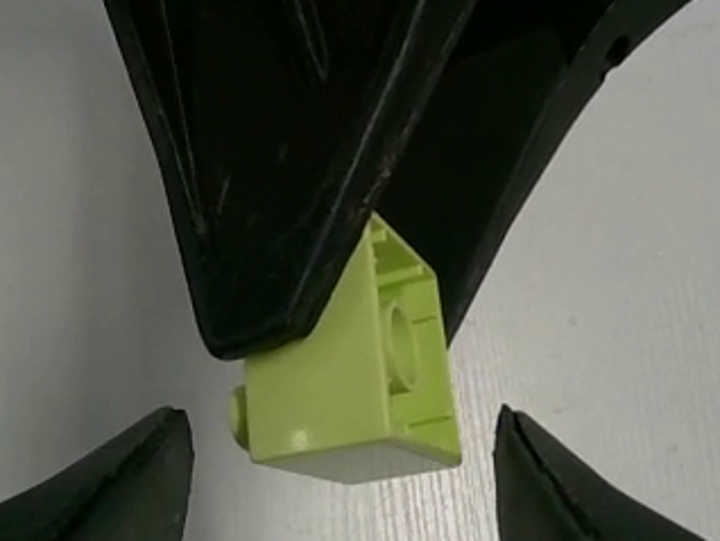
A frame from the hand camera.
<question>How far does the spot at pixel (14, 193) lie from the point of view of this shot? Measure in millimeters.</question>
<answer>The camera sees the spot at pixel (14, 193) at a depth of 386 mm.</answer>
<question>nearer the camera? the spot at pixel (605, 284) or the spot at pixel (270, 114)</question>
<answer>Measured from the camera, the closer of the spot at pixel (605, 284) and the spot at pixel (270, 114) is the spot at pixel (270, 114).</answer>
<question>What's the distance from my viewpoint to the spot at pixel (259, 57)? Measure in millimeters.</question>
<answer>The camera is separated from the spot at pixel (259, 57) by 117 mm.</answer>
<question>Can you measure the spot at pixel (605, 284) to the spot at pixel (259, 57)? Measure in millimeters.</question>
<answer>The distance separating the spot at pixel (605, 284) and the spot at pixel (259, 57) is roughly 314 mm.</answer>
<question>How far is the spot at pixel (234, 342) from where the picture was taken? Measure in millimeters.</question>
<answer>The spot at pixel (234, 342) is at a depth of 111 mm.</answer>
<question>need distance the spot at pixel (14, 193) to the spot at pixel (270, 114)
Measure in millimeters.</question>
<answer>From the spot at pixel (14, 193) to the spot at pixel (270, 114) it is 305 mm.</answer>
